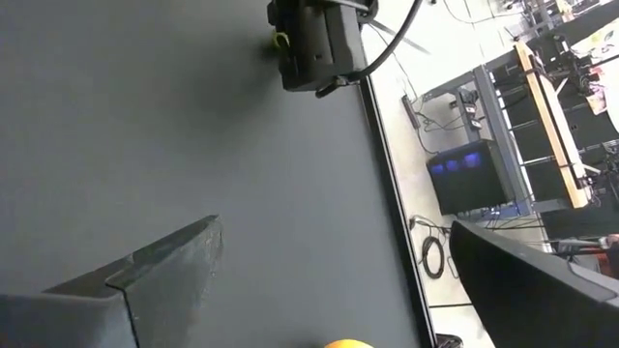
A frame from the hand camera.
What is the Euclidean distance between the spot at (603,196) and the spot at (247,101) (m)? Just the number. 2.96
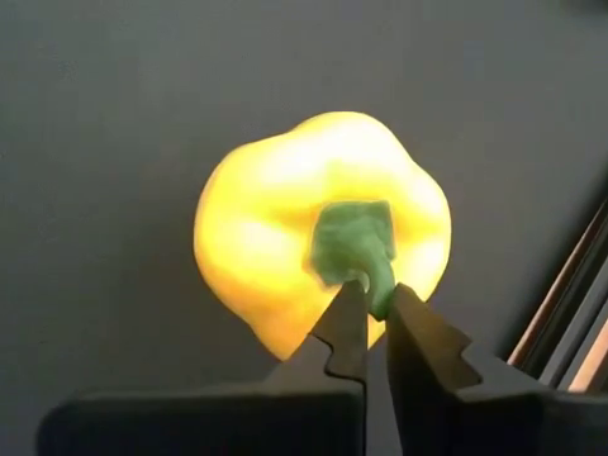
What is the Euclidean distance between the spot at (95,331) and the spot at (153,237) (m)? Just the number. 0.04
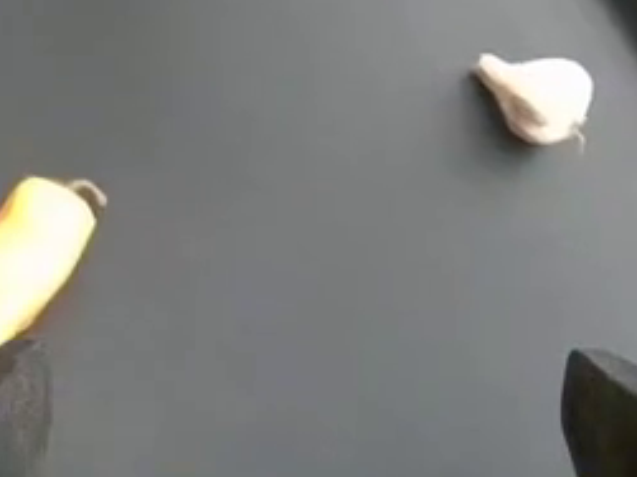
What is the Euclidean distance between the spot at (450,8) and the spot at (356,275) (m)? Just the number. 0.21
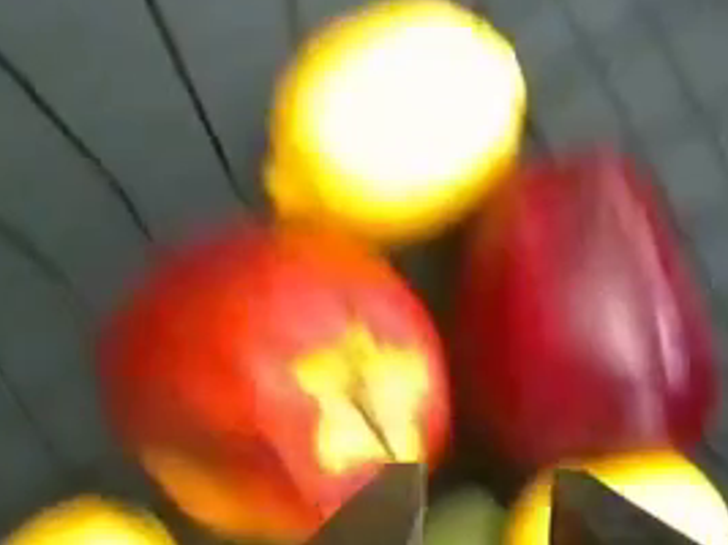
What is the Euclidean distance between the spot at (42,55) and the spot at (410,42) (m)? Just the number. 0.11
